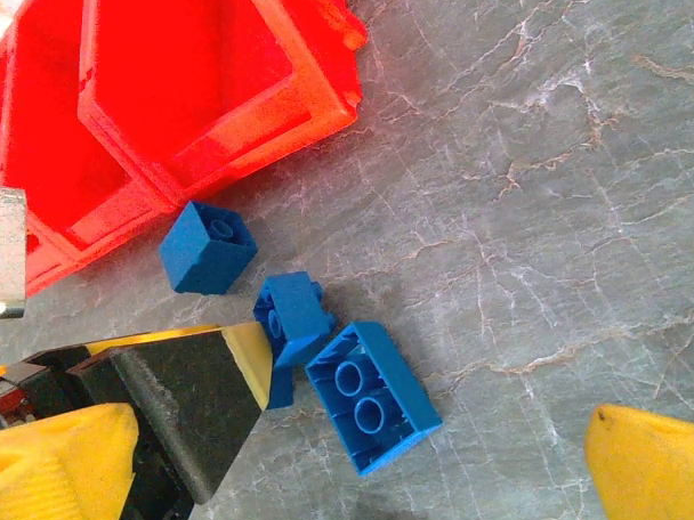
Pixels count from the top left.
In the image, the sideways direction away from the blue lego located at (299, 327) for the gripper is right.
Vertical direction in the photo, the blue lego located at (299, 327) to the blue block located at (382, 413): down.
